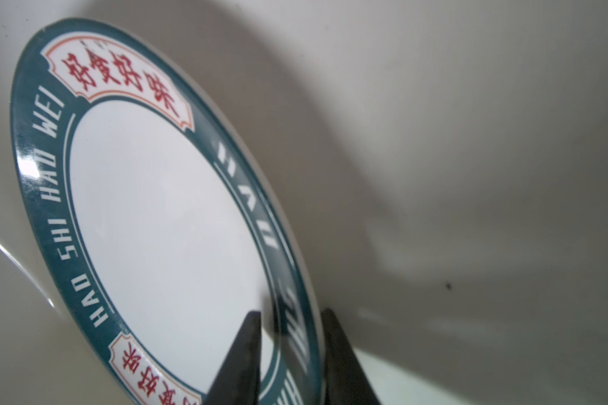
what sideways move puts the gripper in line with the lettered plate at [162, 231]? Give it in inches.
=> Should be 2.0 in to the left.
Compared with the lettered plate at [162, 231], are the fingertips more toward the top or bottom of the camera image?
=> The fingertips are nearer the bottom of the camera image than the lettered plate at [162, 231].
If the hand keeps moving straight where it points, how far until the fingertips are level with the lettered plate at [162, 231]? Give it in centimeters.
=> About 2.9 cm along the axis.
